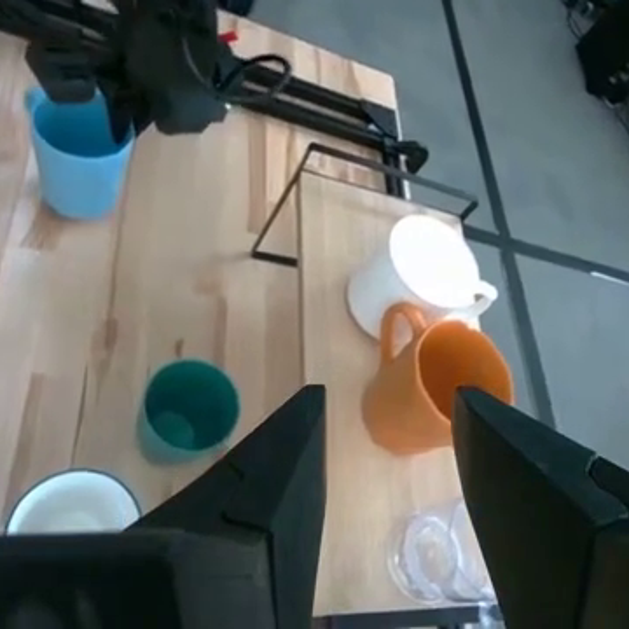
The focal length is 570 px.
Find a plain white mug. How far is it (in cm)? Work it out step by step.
Location: (420, 271)
Edges: (378, 253), (456, 319)
Size in pixels = √((456 - 378)² + (319 - 253)²) = 102 px
True size ≈ 8.3 cm
Depth = focal length · true size / size in pixels = 570 · 8.3 / 102 = 46.4 cm
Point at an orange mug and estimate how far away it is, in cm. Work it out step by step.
Location: (451, 359)
Edges: (425, 450), (457, 321)
Size in pixels = √((457 - 425)² + (450 - 321)²) = 133 px
True size ≈ 10.1 cm
Depth = focal length · true size / size in pixels = 570 · 10.1 / 133 = 43.3 cm
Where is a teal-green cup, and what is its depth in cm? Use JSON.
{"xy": [191, 400], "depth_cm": 52.3}
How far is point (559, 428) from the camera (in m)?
1.965
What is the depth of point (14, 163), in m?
0.588
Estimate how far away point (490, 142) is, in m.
2.562
